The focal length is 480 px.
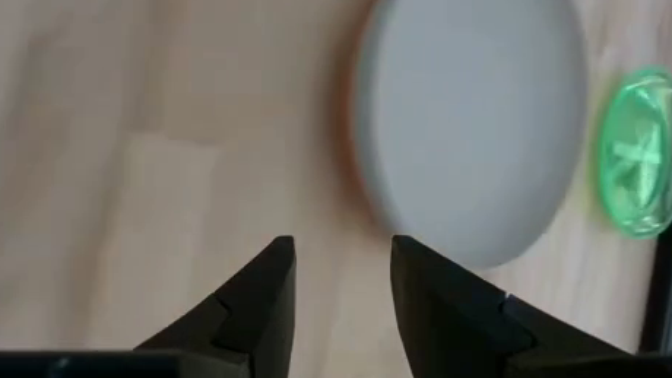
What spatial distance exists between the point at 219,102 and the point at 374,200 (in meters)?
0.093

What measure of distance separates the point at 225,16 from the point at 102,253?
12.9cm

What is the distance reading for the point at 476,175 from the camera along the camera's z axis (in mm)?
325

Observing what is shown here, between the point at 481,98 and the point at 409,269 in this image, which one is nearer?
the point at 409,269

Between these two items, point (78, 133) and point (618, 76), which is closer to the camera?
point (78, 133)

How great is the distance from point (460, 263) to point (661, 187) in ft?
1.054

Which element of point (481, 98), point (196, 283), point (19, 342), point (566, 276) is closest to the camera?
point (19, 342)

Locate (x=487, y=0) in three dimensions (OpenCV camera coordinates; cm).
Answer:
(9.5, -11.9, 30.0)

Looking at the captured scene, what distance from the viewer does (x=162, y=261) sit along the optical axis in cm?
22.7

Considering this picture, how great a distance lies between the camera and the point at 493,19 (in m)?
0.308

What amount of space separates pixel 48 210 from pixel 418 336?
0.176 meters

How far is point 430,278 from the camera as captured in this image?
85 mm

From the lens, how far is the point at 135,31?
209 millimetres

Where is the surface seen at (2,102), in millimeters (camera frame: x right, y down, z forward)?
(-137, -35, 183)

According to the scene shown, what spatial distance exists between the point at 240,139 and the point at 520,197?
203mm

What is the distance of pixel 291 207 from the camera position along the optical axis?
0.866 ft

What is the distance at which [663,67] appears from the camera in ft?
1.573

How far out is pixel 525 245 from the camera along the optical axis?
0.319 m

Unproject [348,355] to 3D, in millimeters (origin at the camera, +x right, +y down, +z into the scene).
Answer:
(7, 103, 298)

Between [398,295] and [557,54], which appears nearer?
[398,295]

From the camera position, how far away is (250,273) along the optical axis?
0.083 meters

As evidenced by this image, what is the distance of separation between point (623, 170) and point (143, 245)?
42.6cm

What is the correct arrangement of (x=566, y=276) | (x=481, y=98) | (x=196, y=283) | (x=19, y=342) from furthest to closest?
(x=566, y=276) > (x=481, y=98) > (x=196, y=283) > (x=19, y=342)
